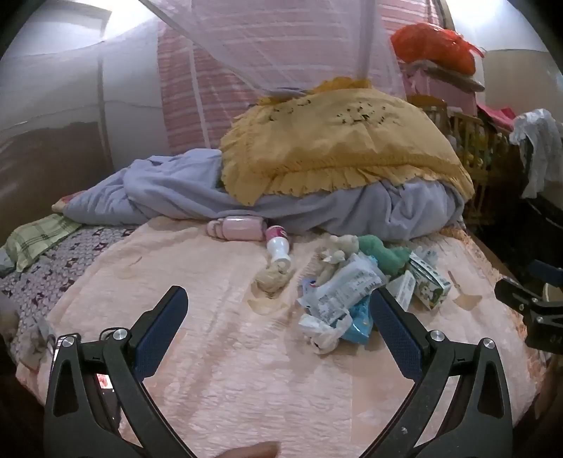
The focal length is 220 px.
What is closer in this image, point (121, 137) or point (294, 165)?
point (294, 165)

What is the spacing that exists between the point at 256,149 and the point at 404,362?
499 mm

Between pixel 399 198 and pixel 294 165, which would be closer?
pixel 399 198

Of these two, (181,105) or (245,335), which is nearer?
(245,335)

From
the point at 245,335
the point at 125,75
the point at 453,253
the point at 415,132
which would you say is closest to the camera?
the point at 245,335

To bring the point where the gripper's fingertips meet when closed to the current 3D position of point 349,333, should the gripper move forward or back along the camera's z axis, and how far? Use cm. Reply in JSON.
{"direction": "forward", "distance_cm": 13.1}

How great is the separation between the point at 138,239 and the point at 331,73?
2.520 feet

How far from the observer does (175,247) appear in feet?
1.764

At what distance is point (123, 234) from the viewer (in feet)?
2.123

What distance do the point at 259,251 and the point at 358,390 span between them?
35.3 centimetres

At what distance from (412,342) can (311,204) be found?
428 millimetres

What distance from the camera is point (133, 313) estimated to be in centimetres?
33.7

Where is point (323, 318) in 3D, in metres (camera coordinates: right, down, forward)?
(0.061, 0.118, 0.271)

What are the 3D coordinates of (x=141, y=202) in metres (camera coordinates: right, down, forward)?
(-0.474, -0.097, 0.637)

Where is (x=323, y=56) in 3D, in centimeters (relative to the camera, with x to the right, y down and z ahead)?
(12.4, -48.2, 44.9)

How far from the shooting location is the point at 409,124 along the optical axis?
0.427 m

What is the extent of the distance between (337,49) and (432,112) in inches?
28.17

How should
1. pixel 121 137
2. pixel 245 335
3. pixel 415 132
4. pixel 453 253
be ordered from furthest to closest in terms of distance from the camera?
pixel 121 137 → pixel 415 132 → pixel 453 253 → pixel 245 335

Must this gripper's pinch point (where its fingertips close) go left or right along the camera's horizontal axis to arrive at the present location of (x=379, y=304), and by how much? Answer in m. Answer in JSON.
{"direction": "right", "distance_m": 0.053}

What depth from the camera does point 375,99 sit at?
47.2 cm

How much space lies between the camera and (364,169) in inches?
18.20

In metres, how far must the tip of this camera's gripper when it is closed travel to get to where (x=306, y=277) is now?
0.285

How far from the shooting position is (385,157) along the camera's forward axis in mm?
422

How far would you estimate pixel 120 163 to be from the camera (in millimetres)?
1512

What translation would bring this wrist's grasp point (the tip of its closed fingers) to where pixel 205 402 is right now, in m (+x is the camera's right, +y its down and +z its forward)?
(-0.092, 0.184, 0.068)

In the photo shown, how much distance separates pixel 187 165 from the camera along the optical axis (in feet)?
2.322

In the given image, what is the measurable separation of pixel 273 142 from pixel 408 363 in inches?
19.77
